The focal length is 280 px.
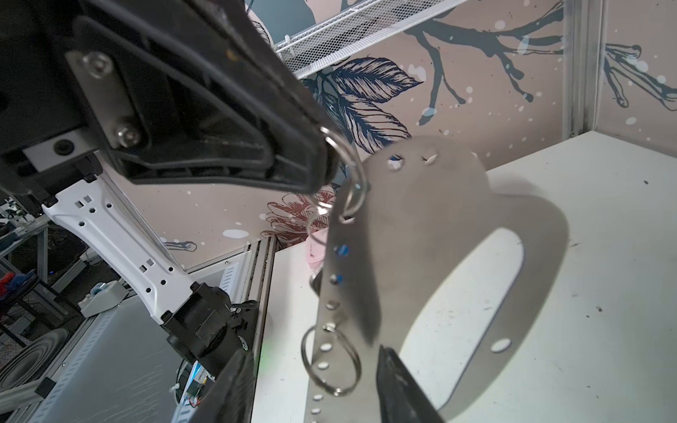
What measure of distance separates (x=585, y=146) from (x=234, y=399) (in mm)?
719

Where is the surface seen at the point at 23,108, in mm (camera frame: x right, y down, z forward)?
(-96, -29, 76)

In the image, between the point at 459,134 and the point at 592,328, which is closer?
the point at 592,328

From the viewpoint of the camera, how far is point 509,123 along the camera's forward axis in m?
0.647

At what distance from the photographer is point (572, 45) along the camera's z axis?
0.572 metres

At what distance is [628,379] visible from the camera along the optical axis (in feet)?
0.968

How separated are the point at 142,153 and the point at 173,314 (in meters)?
0.347

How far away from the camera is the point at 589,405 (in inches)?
11.39

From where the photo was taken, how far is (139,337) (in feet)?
1.940

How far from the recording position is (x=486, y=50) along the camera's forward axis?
1.878ft

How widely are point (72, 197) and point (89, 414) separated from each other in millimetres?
408

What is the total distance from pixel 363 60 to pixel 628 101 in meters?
0.486

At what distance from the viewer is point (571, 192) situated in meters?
0.493

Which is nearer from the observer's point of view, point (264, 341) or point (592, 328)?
point (592, 328)

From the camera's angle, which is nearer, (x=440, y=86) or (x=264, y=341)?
(x=264, y=341)

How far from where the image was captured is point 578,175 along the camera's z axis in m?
0.518

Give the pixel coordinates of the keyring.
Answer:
(357, 364)

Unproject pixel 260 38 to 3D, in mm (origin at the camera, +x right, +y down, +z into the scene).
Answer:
(-20, -41, 67)
